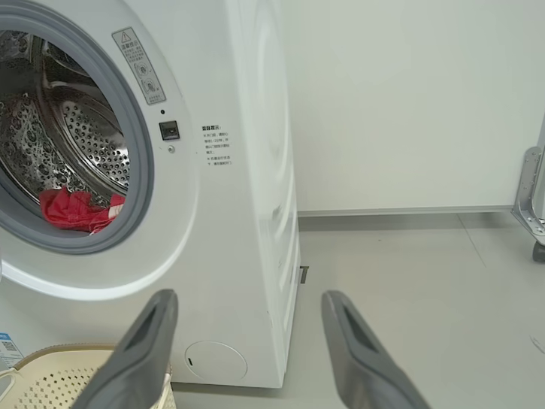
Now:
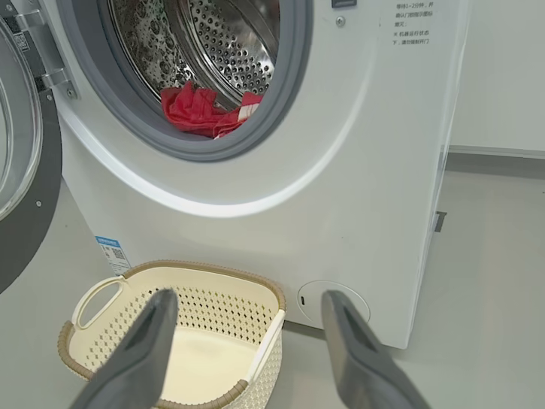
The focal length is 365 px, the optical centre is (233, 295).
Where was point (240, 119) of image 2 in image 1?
[110, 217]
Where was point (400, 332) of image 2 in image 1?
[273, 375]
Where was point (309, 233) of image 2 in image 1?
[183, 304]
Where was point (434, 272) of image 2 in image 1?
[302, 318]
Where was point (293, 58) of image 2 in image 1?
[142, 174]
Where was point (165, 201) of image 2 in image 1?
[51, 291]
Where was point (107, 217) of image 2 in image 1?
out of view
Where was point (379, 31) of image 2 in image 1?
[197, 156]
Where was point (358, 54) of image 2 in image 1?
[188, 171]
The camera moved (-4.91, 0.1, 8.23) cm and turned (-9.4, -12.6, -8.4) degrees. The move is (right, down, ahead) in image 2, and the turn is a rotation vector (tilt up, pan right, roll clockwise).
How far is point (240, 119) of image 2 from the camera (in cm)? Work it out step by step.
In image 1: (110, 217)
Lens distortion: small
With the camera's turn undone = (110, 217) rotated by (9.4, 12.6, 8.4) degrees = (207, 145)
Disparity in x = 207 - 240 = -33 px
Pixels from centre = 207 - 233 = -26 px
Depth = (focal length × move right - pixels from centre × move ahead) / disparity = (365 × (-4.91) - (-26) × 8.23) / (-33) = (-1792.15 - (-213.98)) / (-33) = -1578.17 / (-33) = 47.8 cm
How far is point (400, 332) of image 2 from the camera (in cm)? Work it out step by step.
In image 1: (273, 375)
Lens distortion: small
With the camera's turn undone = (273, 375) rotated by (9.4, 12.6, 8.4) degrees = (347, 327)
Disparity in x = 347 - 400 = -53 px
Pixels from centre = 347 - 233 = 114 px
Depth = (focal length × move right - pixels from centre × move ahead) / disparity = (365 × (-4.91) - 114 × 8.23) / (-53) = (-1792.15 - 938.22) / (-53) = -2730.37 / (-53) = 51.5 cm
